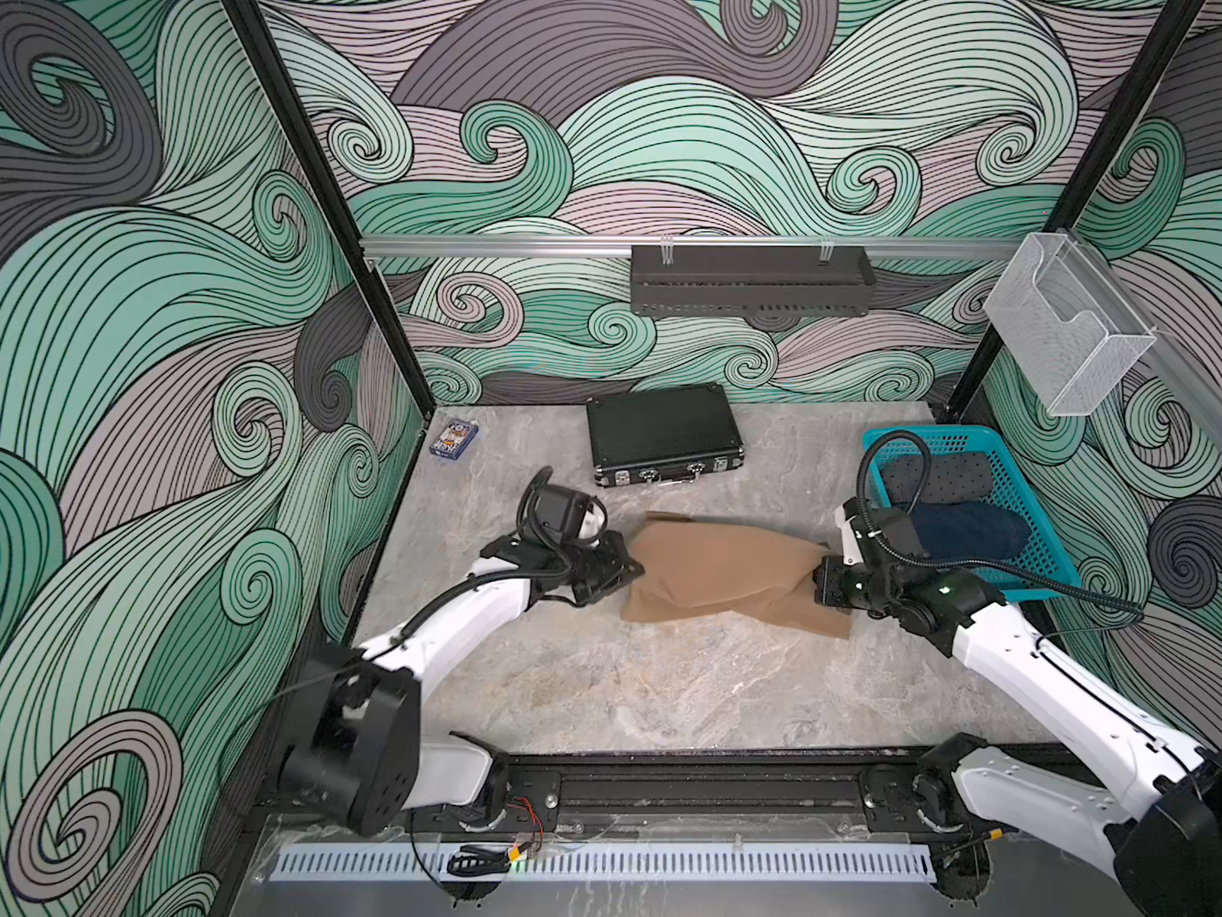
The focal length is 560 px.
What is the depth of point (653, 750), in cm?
80.6
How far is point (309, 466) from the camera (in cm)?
87.9
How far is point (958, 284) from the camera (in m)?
1.049
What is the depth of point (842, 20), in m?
0.741
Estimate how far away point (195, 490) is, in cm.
66.8
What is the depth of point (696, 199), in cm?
91.5
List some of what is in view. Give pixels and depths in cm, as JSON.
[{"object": "grey polka dot skirt", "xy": [952, 477], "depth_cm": 103.0}, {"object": "black hard case", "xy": [670, 435], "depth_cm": 112.5}, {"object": "purple card box", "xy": [454, 439], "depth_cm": 116.2}, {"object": "aluminium back rail", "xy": [374, 247], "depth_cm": 97.0}, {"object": "white slotted cable duct", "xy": [287, 863], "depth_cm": 71.3}]
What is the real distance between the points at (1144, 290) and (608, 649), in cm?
95.3
